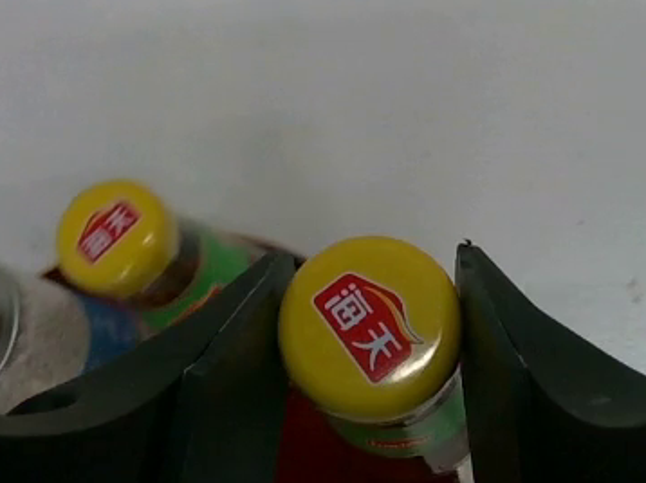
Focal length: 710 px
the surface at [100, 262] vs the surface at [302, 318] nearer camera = The surface at [302, 318]
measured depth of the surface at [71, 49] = 48.0 cm
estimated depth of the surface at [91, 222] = 21.1 cm
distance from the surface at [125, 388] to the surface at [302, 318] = 4.7 cm
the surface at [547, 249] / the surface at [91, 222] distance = 24.5 cm
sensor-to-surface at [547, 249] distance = 37.0 cm
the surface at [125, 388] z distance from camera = 8.2 cm
